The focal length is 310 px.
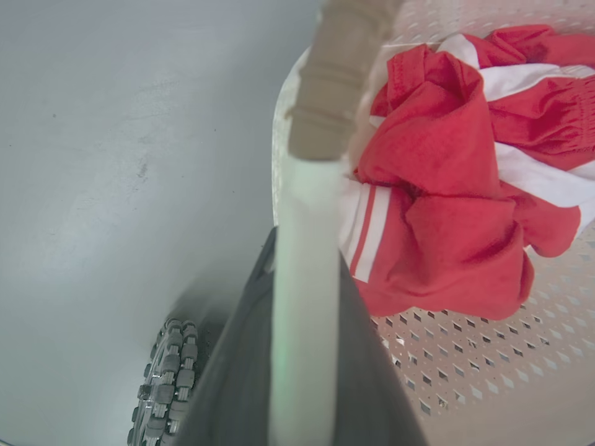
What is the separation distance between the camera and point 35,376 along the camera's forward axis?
464mm

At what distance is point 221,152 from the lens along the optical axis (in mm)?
401

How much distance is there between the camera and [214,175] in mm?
412

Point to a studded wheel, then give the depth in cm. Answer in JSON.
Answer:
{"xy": [166, 378], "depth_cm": 35.0}

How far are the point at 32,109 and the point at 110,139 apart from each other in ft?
0.272

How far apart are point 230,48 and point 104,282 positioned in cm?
35.6

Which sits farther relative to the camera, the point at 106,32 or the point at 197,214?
the point at 197,214

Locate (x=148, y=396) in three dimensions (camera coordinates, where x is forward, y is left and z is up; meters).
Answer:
(0.380, 0.183, -0.213)

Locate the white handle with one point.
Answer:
(309, 278)

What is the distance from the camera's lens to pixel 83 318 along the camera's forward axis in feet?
1.461

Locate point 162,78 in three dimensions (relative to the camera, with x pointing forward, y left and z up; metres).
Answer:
(0.349, 0.157, 0.168)

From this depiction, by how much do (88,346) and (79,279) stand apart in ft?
0.396

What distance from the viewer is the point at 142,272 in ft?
1.444

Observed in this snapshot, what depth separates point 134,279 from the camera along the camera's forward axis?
0.441m

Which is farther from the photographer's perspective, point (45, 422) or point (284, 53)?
point (45, 422)

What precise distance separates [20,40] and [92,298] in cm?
32.6

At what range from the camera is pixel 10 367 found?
0.448 meters

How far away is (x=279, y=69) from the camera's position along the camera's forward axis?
37.5 centimetres
